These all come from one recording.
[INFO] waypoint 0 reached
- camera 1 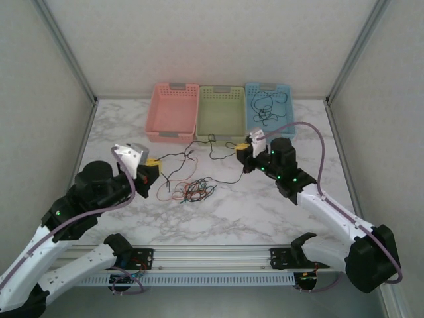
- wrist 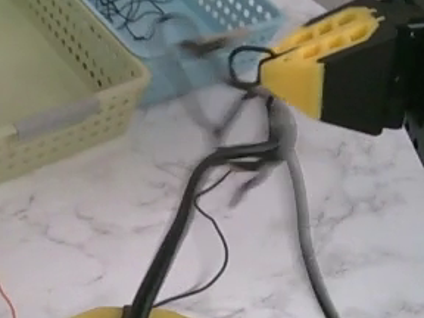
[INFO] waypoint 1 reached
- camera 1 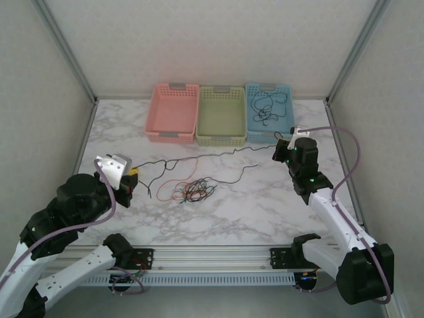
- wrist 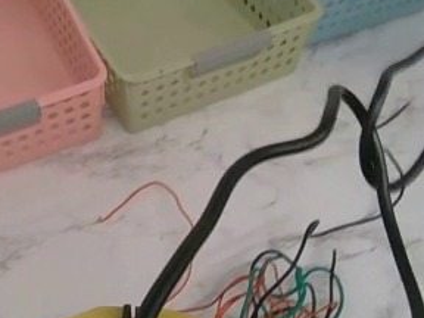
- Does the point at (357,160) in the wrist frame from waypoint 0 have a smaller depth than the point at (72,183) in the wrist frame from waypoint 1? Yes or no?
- no
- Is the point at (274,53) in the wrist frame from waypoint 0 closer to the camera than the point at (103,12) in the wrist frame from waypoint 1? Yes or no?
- yes
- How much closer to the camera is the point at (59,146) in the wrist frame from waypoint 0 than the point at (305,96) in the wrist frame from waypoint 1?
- 8 centimeters
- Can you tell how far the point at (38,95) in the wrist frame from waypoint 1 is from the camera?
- 56 centimeters
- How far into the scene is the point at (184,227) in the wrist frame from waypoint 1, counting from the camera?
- 49 centimeters
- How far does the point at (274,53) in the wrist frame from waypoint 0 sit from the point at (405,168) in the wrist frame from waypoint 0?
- 39 centimeters
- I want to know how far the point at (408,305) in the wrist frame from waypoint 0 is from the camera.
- 54 centimeters
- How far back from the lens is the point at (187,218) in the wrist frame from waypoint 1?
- 49 centimeters
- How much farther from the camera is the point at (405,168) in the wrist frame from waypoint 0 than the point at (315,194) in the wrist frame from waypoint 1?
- 15 centimeters
